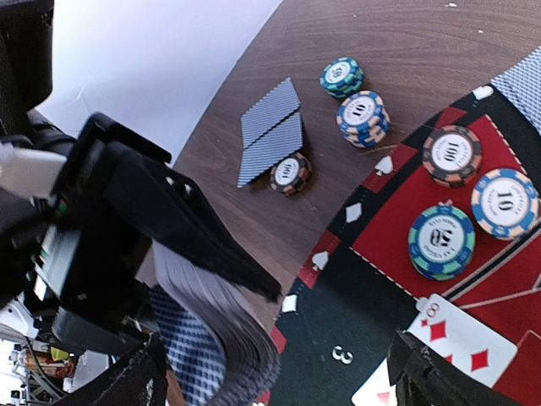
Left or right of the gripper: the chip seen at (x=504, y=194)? Pretty sure it's right.
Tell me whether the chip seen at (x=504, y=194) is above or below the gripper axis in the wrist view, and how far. Jog 4.0cm up.
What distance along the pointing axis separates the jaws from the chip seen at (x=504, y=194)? The chip seen at (x=504, y=194) is 5.2cm ahead.
